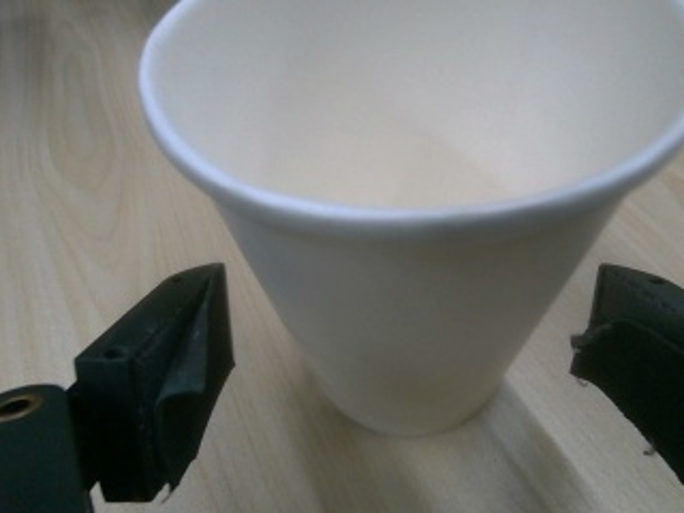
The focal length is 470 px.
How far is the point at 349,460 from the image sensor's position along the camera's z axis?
0.11 m

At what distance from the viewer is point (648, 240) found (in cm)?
14.9

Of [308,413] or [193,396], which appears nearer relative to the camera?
[193,396]

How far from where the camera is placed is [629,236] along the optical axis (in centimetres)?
15.1

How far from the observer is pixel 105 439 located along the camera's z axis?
0.06 meters

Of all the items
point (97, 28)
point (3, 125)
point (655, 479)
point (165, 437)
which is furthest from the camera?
point (97, 28)

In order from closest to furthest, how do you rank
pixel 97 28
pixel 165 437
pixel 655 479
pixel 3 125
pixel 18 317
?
pixel 165 437
pixel 655 479
pixel 18 317
pixel 3 125
pixel 97 28

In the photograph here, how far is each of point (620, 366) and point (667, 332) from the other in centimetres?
1.3

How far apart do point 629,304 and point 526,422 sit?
0.05m

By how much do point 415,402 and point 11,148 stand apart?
0.21 meters

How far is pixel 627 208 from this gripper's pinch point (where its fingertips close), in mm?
101

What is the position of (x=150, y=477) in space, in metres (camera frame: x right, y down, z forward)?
(-0.026, 0.030, 0.064)

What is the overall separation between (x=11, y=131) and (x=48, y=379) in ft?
0.47

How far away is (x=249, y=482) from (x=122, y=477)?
55mm

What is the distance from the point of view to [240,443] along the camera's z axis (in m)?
0.12

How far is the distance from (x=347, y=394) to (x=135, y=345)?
50 mm

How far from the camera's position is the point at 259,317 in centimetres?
14.3

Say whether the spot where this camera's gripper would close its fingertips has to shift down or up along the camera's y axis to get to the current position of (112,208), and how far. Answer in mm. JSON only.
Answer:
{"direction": "up", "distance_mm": 25}

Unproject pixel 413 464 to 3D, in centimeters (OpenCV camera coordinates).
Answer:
(1.7, 5.1, 11.2)

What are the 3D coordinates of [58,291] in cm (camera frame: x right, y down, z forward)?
(-9.2, 1.2, 15.6)

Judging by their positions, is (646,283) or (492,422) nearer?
(646,283)

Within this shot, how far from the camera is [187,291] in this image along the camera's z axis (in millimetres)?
79

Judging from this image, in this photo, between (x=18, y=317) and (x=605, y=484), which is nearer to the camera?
(x=605, y=484)

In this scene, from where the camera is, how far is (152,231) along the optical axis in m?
0.17

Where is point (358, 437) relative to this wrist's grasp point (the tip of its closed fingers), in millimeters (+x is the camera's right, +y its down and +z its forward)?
(-10, 39, 5)

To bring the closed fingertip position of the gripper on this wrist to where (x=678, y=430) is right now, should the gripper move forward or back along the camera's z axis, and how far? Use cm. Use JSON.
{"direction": "back", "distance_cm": 4.3}

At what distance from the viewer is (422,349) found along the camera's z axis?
0.07m
